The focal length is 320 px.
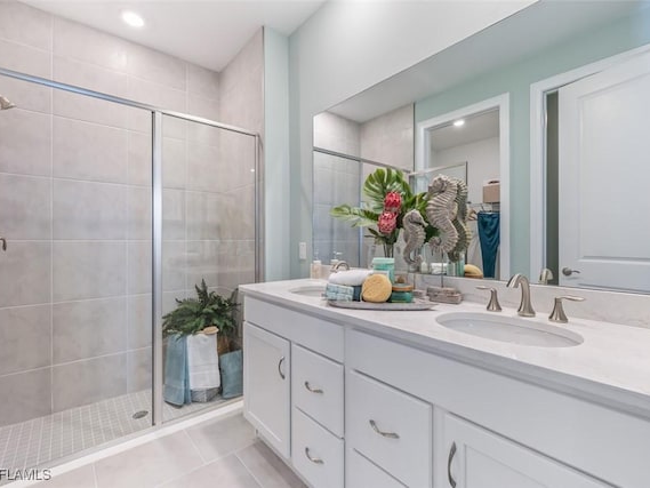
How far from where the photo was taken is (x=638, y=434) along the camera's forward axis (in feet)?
1.61

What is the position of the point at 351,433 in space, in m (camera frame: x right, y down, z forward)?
(0.09, 0.61, 1.02)

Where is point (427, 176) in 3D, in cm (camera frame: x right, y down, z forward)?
(45, -29, 138)

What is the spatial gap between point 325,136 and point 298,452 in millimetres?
1602

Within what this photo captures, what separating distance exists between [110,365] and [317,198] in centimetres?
172

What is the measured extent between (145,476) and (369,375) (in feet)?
3.94

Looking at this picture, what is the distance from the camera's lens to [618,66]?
2.93ft

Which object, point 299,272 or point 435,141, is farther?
point 299,272

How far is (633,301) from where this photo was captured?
852mm

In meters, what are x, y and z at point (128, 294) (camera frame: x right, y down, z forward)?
(-1.30, 0.33, 2.16)

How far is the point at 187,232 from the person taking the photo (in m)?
2.07

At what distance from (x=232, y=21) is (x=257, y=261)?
1.54 m

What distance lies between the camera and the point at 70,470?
4.85ft

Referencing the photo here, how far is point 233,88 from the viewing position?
2467 millimetres

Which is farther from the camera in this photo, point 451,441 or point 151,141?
point 151,141

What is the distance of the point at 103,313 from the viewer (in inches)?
82.5

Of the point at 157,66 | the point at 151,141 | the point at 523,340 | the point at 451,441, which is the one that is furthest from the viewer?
the point at 157,66

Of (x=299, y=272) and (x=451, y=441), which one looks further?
(x=299, y=272)

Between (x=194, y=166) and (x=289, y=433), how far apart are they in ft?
5.44

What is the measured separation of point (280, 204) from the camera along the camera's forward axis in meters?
2.20

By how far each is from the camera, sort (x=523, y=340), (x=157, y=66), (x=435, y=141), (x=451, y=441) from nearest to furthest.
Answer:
1. (x=451, y=441)
2. (x=523, y=340)
3. (x=435, y=141)
4. (x=157, y=66)

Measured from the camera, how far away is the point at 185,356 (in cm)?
194

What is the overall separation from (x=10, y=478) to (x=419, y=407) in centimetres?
180
